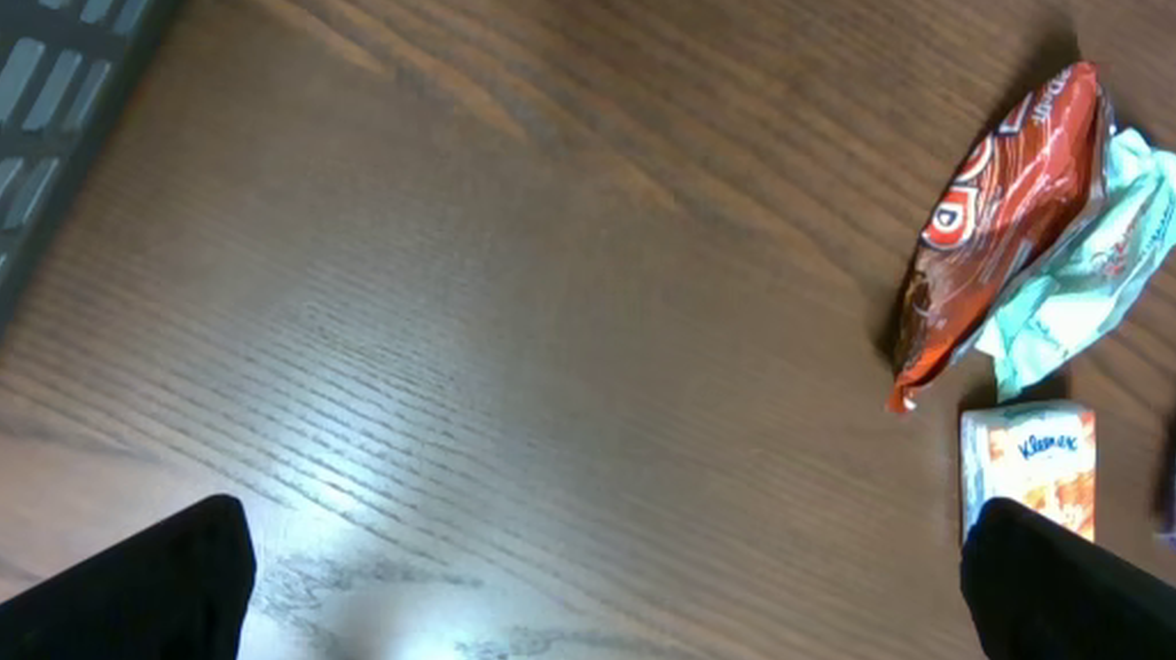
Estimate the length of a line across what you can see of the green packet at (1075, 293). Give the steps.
Physical size ~ 12.4 cm
Endpoints: (1000, 399), (1173, 157)
Apparent size = sqrt((1173 - 1000)**2 + (399 - 157)**2) = 297 px
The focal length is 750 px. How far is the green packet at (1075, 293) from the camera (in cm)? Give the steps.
Depth = focal length * physical size / apparent size = 750 * 12.4 / 297 = 31.3 cm
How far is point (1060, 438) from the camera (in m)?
0.32
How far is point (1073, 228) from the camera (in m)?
0.30
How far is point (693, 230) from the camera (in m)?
0.32
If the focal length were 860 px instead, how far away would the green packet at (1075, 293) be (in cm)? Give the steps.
Depth = focal length * physical size / apparent size = 860 * 12.4 / 297 = 35.9 cm
